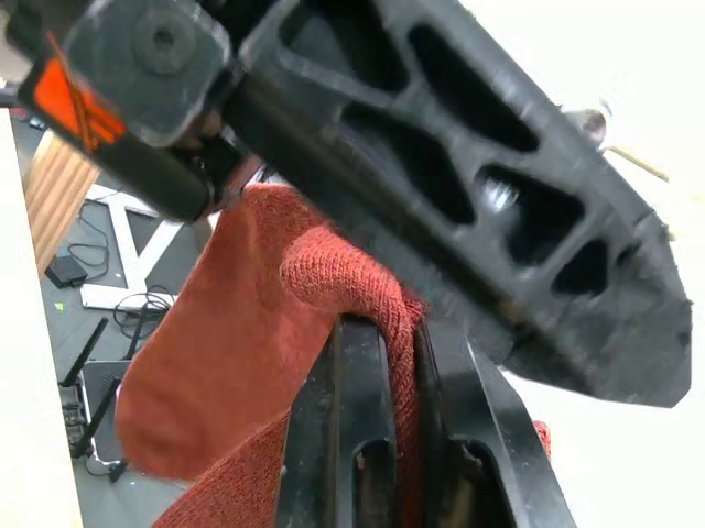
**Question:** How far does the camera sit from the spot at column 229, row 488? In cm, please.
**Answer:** 8.6 cm

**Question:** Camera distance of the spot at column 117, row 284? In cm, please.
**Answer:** 115.8 cm

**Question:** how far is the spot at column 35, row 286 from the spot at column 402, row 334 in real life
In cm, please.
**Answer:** 37.2 cm

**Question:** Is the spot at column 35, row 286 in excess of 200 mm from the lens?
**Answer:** yep

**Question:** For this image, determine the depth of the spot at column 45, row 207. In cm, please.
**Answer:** 41.3 cm

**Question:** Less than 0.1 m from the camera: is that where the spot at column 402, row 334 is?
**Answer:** yep

